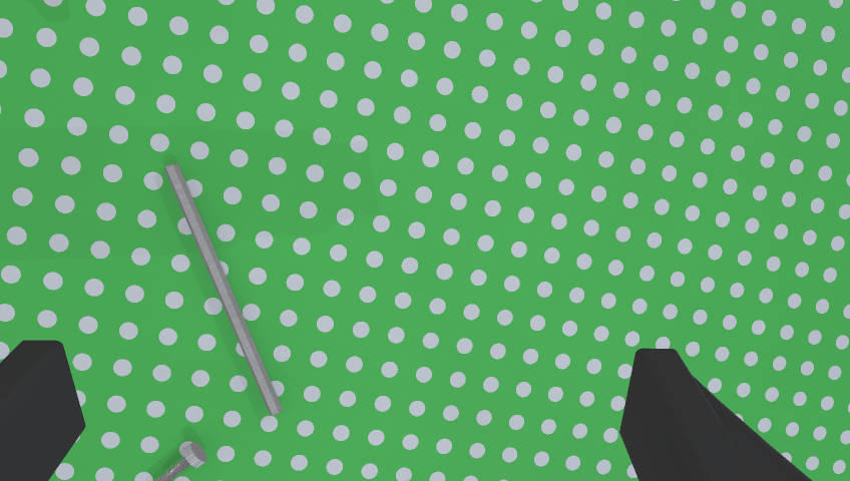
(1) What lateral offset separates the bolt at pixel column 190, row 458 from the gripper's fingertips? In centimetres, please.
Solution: 5.8 centimetres to the left, approximately.
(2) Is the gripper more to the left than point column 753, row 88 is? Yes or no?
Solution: Yes
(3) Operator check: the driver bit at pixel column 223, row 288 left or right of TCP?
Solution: The answer is left.
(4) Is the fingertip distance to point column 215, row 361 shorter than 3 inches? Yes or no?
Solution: No
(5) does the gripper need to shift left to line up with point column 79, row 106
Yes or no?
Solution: Yes
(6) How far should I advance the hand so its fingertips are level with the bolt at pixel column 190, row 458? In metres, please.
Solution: I'd say 0.060 metres.
